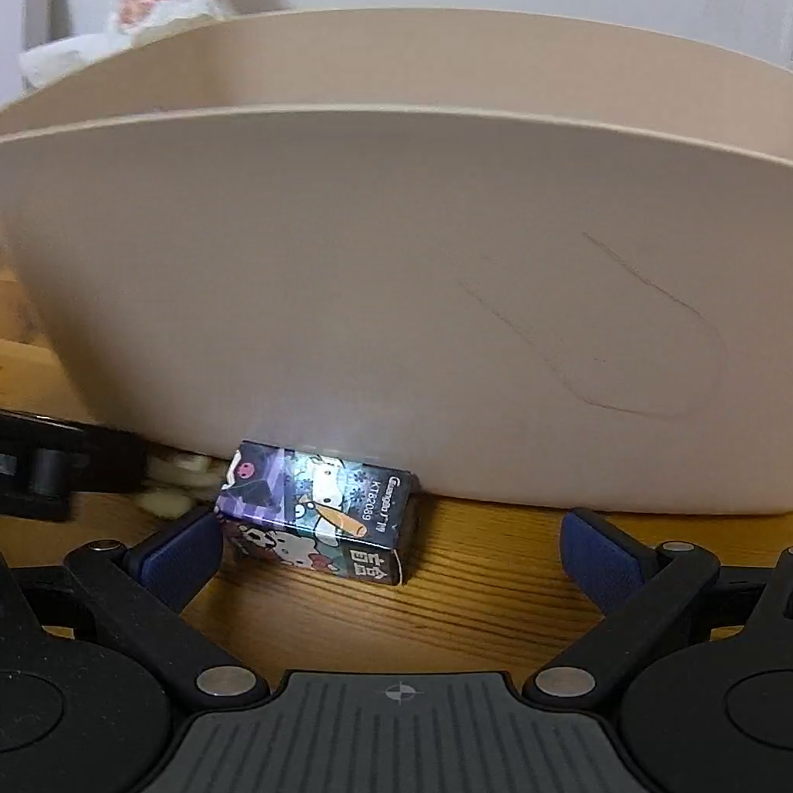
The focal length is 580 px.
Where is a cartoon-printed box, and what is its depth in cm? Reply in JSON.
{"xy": [302, 509], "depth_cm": 14.0}
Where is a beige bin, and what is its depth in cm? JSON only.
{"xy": [528, 259], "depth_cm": 9.8}
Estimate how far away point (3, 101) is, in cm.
49.0
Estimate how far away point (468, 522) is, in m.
0.16
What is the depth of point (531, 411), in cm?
12.6
